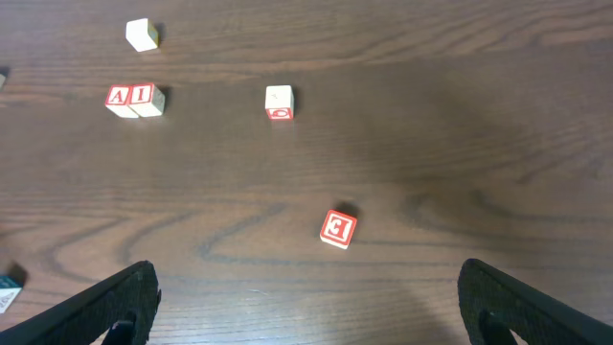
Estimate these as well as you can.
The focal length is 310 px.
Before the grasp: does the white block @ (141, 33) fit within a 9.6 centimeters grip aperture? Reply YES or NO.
YES
